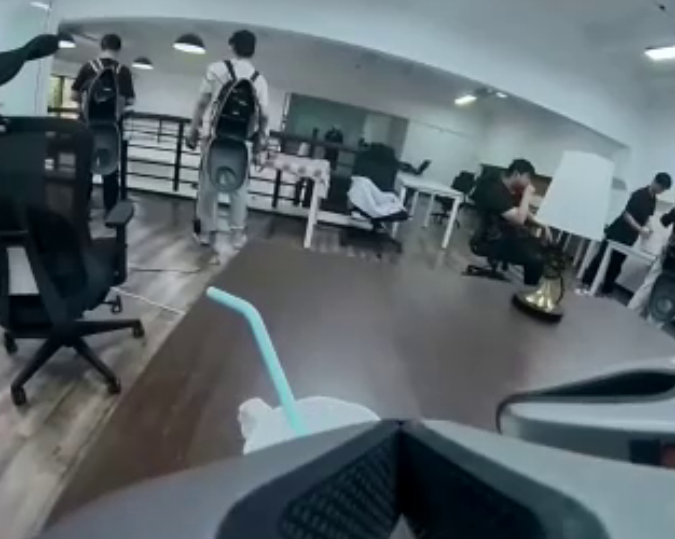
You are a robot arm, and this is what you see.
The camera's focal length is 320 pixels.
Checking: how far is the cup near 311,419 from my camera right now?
8.1 inches
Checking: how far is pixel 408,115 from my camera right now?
171.5 inches
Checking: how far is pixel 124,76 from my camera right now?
85.8 inches
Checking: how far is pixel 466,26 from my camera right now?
106.6 inches
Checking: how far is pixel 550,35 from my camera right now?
104.0 inches
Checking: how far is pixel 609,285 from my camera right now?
115.4 inches
